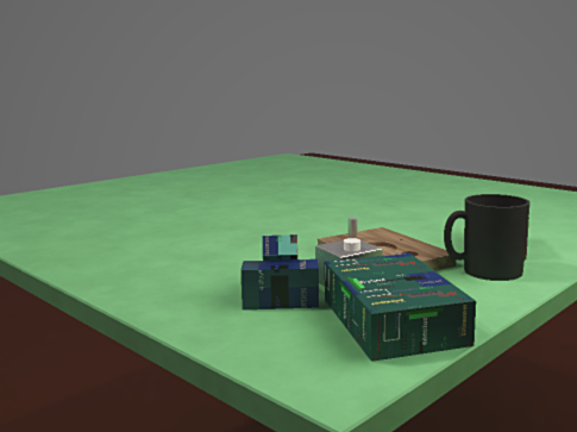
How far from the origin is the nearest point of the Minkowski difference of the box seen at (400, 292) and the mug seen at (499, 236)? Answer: 0.077 m
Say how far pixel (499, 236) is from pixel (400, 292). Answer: 0.211 m
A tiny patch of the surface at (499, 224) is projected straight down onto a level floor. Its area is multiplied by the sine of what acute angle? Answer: 1°
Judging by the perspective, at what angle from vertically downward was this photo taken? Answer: 76°
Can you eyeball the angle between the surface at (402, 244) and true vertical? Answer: 89°
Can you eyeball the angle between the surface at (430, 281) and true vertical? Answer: 90°
